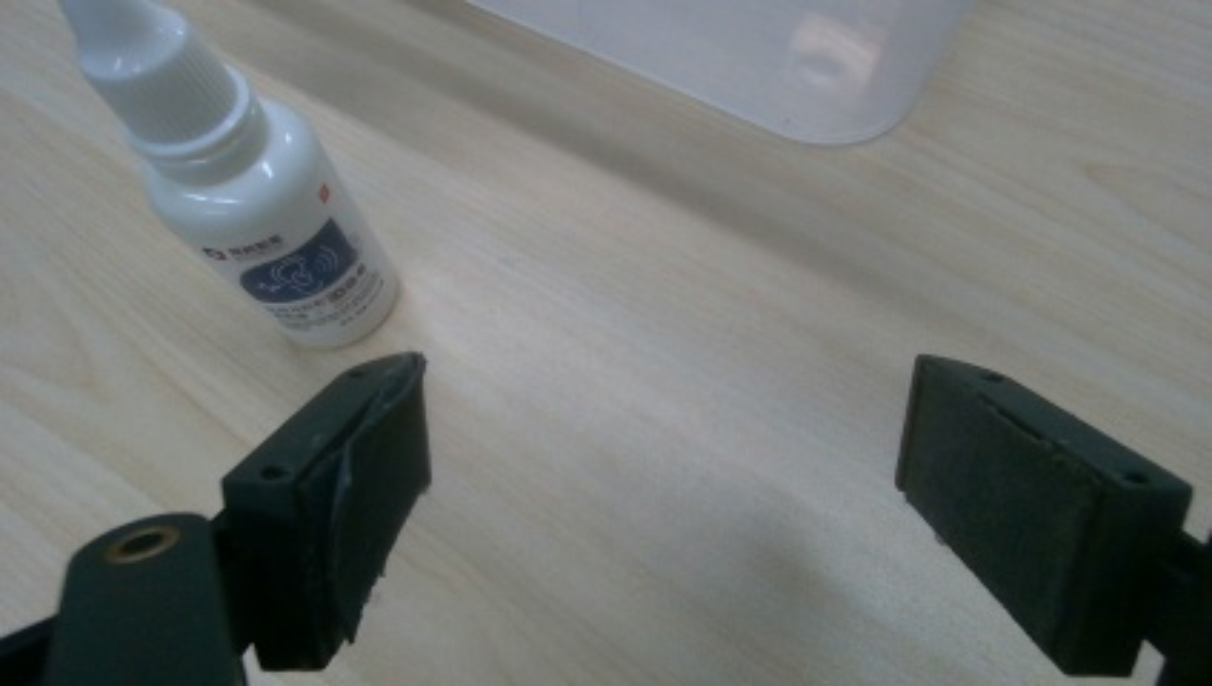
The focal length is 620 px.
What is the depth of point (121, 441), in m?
0.14
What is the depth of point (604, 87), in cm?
18.1
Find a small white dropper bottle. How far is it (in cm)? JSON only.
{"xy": [244, 184], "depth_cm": 10.3}
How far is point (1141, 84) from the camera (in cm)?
17.9
